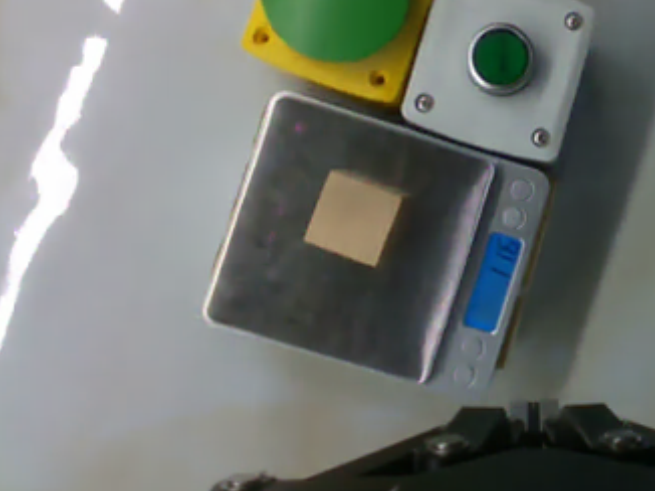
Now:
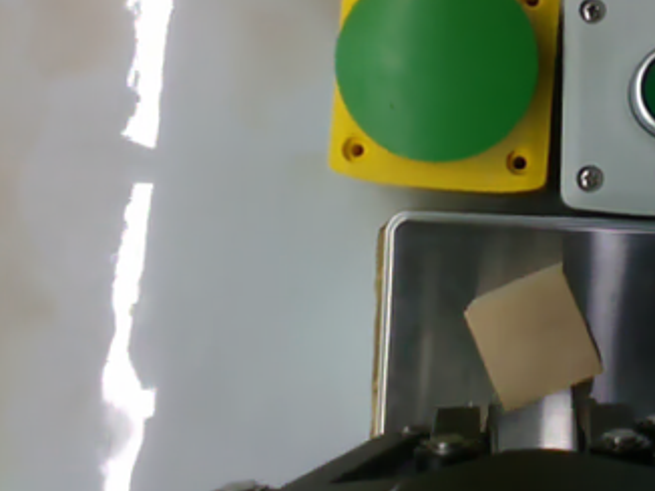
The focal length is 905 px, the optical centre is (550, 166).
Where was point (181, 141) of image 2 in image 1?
[143, 4]
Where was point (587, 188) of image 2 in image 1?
[421, 109]
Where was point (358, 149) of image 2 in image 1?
[265, 38]
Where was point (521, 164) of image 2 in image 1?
[380, 80]
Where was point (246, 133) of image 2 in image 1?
[191, 9]
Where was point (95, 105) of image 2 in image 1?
out of view
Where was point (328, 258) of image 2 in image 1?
[229, 119]
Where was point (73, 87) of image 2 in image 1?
out of view
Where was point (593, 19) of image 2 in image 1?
out of view
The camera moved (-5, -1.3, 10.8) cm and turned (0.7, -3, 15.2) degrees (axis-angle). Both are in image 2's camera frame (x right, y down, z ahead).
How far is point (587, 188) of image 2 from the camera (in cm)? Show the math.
In image 1: (421, 109)
Lens distortion: small
Corrected for the turn = (421, 109) rotated by (-0.7, 3, -15.2) degrees = (460, 150)
Disparity in x = 460 - 587 = -127 px
Pixels from centre = 460 - 550 = -90 px
Depth = (focal length * move right - pixels from centre * move ahead) / disparity = (905 * (-5) - (-90) * 10.8) / (-127) = (-4525 - (-972)) / (-127) = -3553 / (-127) = 28.0 cm
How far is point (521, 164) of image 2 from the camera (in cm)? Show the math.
In image 1: (380, 80)
Lens distortion: small
Corrected for the turn = (380, 80) rotated by (-0.7, 3, -15.2) degrees = (413, 133)
Disparity in x = 413 - 521 = -108 px
Pixels from centre = 413 - 550 = -137 px
Depth = (focal length * move right - pixels from centre * move ahead) / disparity = (905 * (-5) - (-137) * 10.8) / (-108) = (-4525 - (-1479.6)) / (-108) = -3045.4 / (-108) = 28.2 cm
